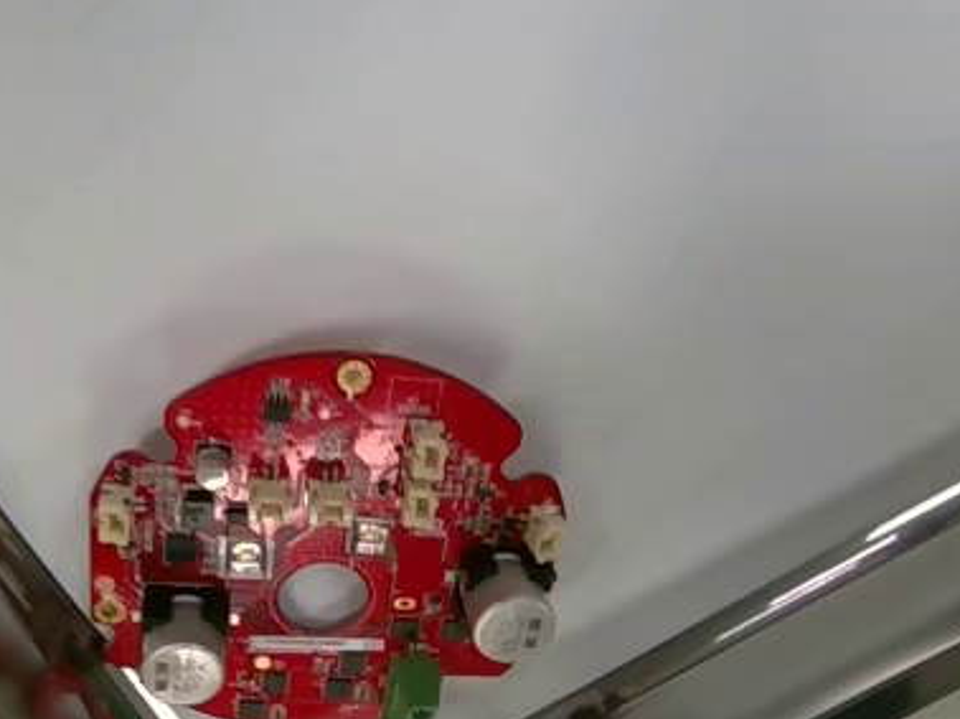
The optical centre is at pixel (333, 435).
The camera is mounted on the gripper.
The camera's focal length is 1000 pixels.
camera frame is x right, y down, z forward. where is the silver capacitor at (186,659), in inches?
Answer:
(-1.1, 1.6, 7.2)
